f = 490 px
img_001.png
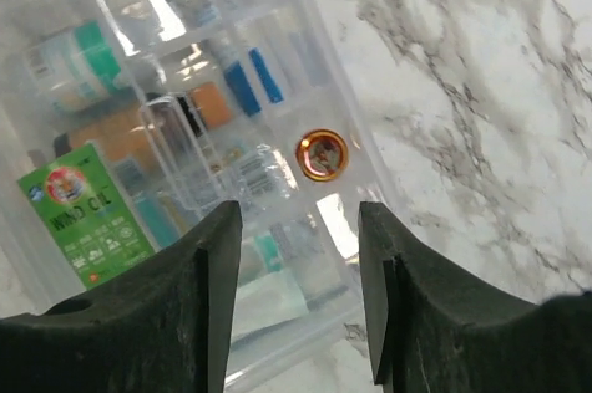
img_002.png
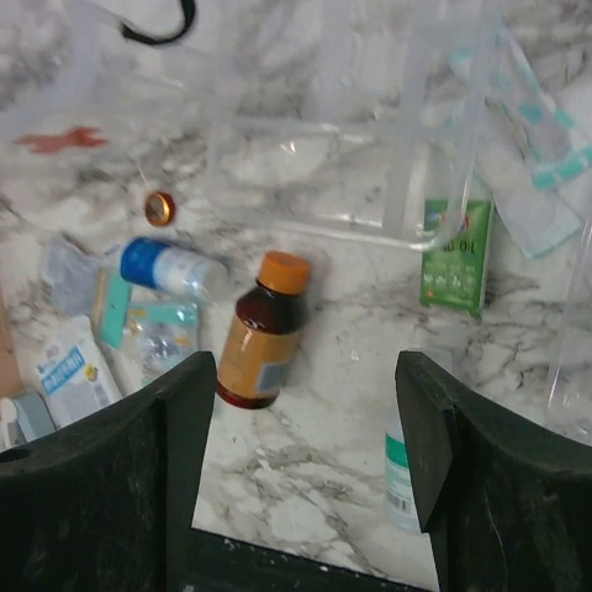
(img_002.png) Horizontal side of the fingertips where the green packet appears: right
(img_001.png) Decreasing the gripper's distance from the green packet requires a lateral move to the left.
